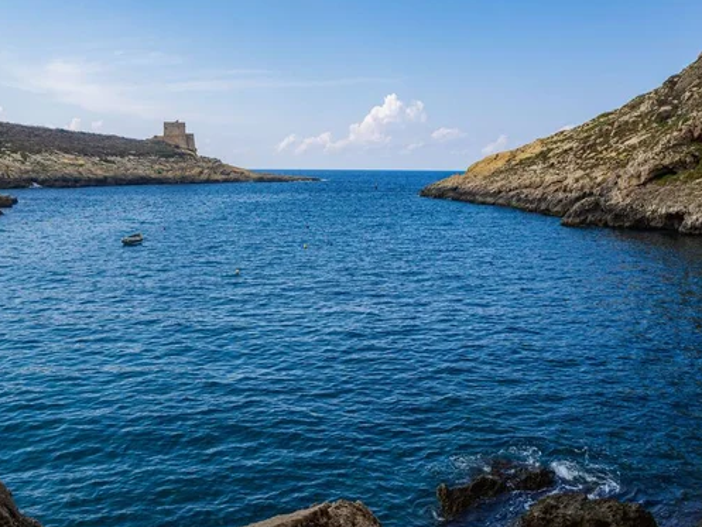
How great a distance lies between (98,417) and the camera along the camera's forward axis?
2644cm

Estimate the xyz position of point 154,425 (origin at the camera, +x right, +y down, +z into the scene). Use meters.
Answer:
(-7.82, 6.48, 25.68)

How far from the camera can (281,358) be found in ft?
112

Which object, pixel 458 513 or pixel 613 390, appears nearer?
pixel 458 513

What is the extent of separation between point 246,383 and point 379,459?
9.52 metres

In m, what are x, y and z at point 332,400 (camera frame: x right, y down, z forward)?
(-0.81, 6.09, 28.61)

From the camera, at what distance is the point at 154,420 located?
26187mm

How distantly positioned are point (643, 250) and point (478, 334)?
36.2 metres

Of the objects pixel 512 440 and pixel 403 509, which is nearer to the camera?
pixel 403 509

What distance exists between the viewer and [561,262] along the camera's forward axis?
64316 mm

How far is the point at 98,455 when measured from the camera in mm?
23281

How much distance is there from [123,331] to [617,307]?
32.8 meters

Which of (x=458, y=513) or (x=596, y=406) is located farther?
(x=596, y=406)

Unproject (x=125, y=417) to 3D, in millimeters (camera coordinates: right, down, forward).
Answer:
(-9257, 6315, 26409)

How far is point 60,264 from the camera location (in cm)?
6430

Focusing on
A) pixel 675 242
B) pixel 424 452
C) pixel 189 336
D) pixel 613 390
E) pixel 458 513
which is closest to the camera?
pixel 458 513

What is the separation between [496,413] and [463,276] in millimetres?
32594

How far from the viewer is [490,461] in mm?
22949

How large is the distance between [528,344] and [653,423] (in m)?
11.3

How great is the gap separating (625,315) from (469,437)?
72.7 feet

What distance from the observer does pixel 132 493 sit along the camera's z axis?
20.6 meters

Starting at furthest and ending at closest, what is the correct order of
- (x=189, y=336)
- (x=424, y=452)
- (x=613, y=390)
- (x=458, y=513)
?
(x=189, y=336) > (x=613, y=390) > (x=424, y=452) > (x=458, y=513)

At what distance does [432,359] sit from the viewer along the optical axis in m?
34.3
